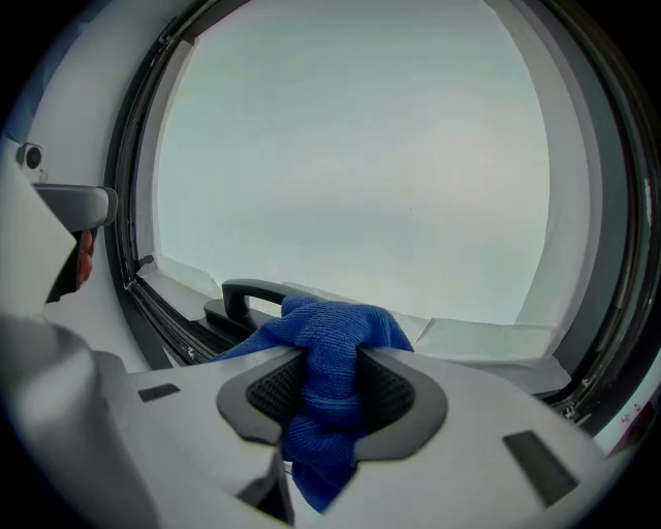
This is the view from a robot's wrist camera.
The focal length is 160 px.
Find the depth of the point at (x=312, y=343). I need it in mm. Approximately 85 millimeters.
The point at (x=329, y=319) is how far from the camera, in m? Approximately 0.090 meters.
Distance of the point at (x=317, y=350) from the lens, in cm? Approximately 8.3 centimeters.
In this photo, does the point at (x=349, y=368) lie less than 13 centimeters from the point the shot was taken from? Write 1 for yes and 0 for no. 1
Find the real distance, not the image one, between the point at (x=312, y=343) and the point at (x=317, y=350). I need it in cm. Approximately 0.5 centimeters.
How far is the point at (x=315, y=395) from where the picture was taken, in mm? Approximately 78 millimeters.
